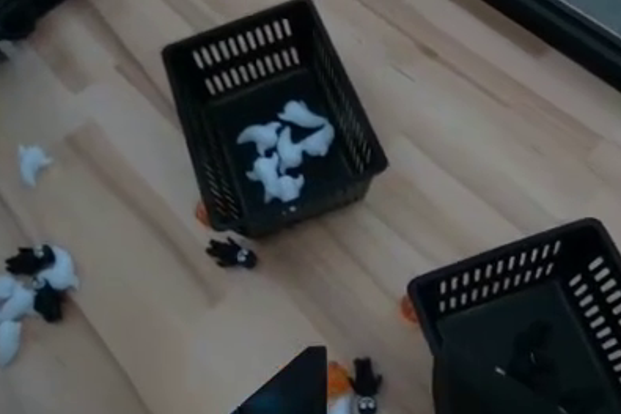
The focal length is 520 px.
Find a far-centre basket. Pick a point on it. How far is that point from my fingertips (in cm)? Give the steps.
Where the fingertips would meet: at (379, 363), depth ≈ 10.9 cm
Far-centre basket: at (257, 63), depth ≈ 39.1 cm
Ahead = object depth − fingertip depth = 39.1 − 10.9 = 28.2 cm
Right of the fingertips ≈ -6.6 cm
Down from the fingertips ≈ -17.9 cm
Distance = √(ahead² + right² + down²) = √(28.2² + (-6.6)² + (-17.9)²) = 34.0 cm
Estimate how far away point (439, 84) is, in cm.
38.9
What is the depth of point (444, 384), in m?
0.097
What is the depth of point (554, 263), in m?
0.309
